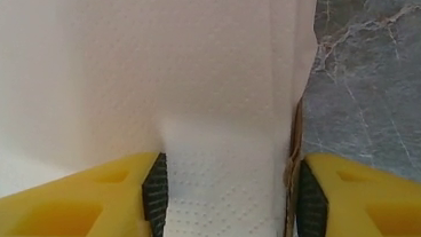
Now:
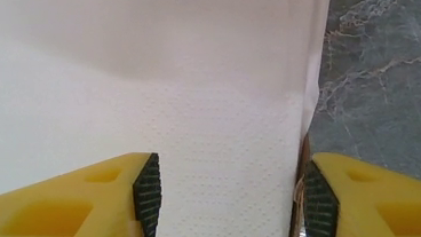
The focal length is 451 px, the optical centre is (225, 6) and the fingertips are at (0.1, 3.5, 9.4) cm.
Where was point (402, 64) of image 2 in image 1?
[416, 11]
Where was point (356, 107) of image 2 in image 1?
[361, 65]
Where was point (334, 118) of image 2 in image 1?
[334, 79]
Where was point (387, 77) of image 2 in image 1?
[398, 27]
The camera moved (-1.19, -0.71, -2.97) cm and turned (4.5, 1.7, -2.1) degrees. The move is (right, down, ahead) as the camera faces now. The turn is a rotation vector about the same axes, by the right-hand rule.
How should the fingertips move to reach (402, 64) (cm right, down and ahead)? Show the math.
Match in image 1: (416, 11)
Lens distortion: small
With the camera's turn undone = (416, 11) rotated by (-4.5, -1.7, 2.1) degrees = (400, 53)
Disparity in y = 53 − 64 = -11 px
Pixels from centre = 53 − 6 = 47 px
Depth = (focal length × move down − pixels from centre × move ahead) / disparity = (451 × (-0.71) − 47 × (-2.97)) / (-11) = (-320.21 − (-139.59)) / (-11) = -180.62 / (-11) = 16.4 cm
Right of the camera = (x − centre x) × depth / focal length = (402 − 225) × 16.4 / 451 = 6.4 cm
Down from the camera = (y − centre y) × depth / focal length = (64 − 6) × 16.4 / 451 = 2.1 cm
From the fingertips = (right, down, depth) − fingertips = (6.4, 2.1, 16.4) − (0.1, 3.5, 9.4) = (6.3, -1.4, 7.0) cm
Between the fingers? no
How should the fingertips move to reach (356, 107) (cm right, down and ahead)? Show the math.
Match in image 1: (361, 65)
Lens distortion: small
With the camera's turn undone = (361, 65) rotated by (-4.5, -1.7, 2.1) degrees = (345, 106)
Disparity in x = 345 − 356 = -11 px
Pixels from centre = 345 − 225 = 120 px
Depth = (focal length × move right − pixels from centre × move ahead) / disparity = (451 × (-1.19) − 120 × (-2.97)) / (-11) = (-536.69 − (-356.4)) / (-11) = -180.29 / (-11) = 16.4 cm
Right of the camera = (x − centre x) × depth / focal length = (356 − 225) × 16.4 / 451 = 4.8 cm
Down from the camera = (y − centre y) × depth / focal length = (107 − 6) × 16.4 / 451 = 3.7 cm
From the fingertips = (right, down, depth) − fingertips = (4.8, 3.7, 16.4) − (0.1, 3.5, 9.4) = (4.7, 0.2, 7.0) cm
Between the fingers? no
